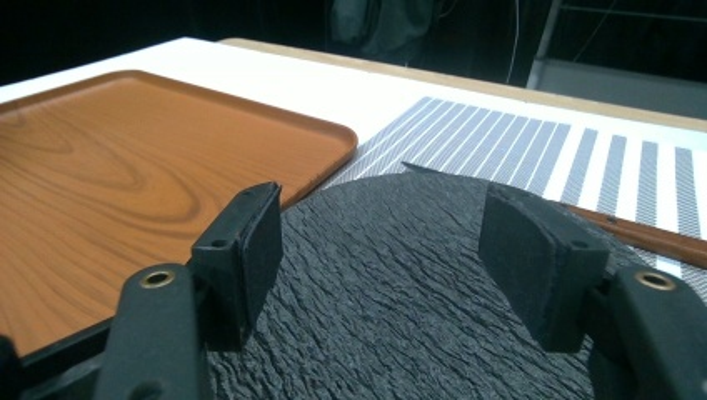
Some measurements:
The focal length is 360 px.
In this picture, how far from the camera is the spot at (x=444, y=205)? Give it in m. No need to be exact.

Depth: 0.23 m.

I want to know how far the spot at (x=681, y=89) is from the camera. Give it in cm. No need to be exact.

Depth: 114 cm.

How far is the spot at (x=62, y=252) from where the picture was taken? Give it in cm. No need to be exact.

The depth is 22 cm.

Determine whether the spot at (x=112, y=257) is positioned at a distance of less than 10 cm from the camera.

no

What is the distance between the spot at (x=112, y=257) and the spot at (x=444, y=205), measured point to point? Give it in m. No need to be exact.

Approximately 0.21 m.

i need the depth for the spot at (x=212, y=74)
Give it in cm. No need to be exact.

Close to 49 cm.

